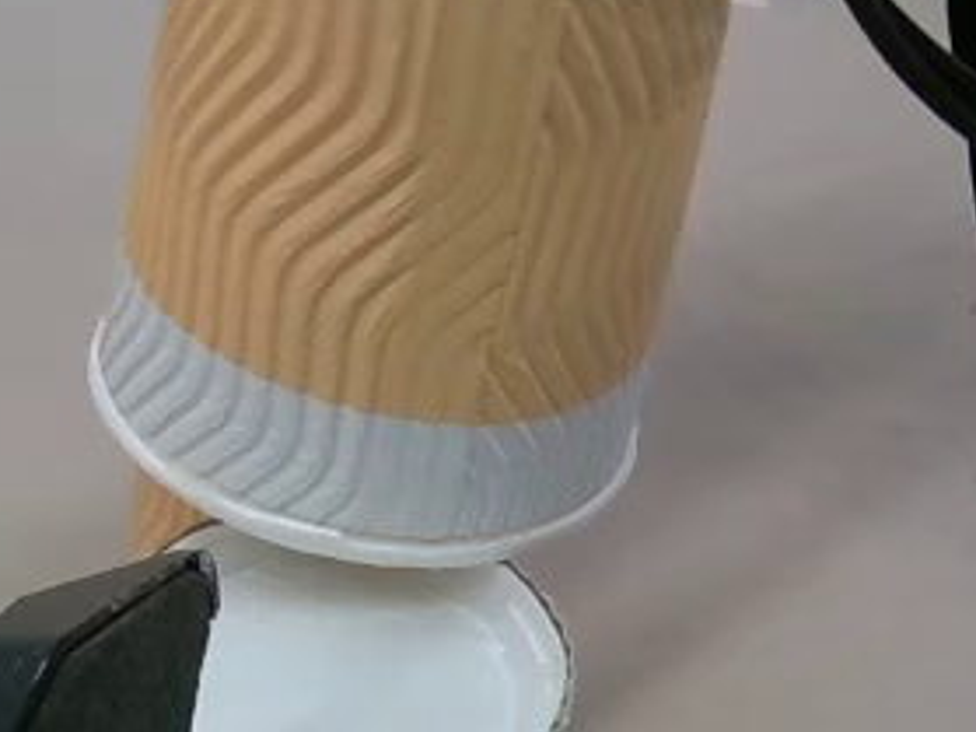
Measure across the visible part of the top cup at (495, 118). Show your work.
Real span ≈ 5.3 cm
Endpoints: (162, 49), (693, 159)
Span in the image = sqrt((693 - 162)^2 + (159 - 49)^2) = 542 px
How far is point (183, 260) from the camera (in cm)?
13.7
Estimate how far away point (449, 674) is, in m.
0.147
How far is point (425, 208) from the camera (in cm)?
12.8
